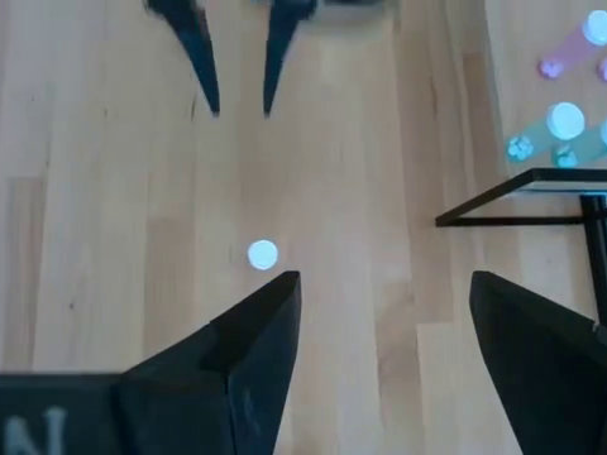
Comparing how far the pink bottle @ x=263, y=257 and the point at x=600, y=209 are from the camera, the nearer is the pink bottle @ x=263, y=257.
Looking through the camera, the point at x=316, y=269 is about 45cm away.
The estimated distance from the pink bottle @ x=263, y=257 to the point at x=149, y=149 is 18cm.
The point at x=281, y=183 sits 46cm from the camera.
The point at x=219, y=292 lies at roughly 43cm from the camera.
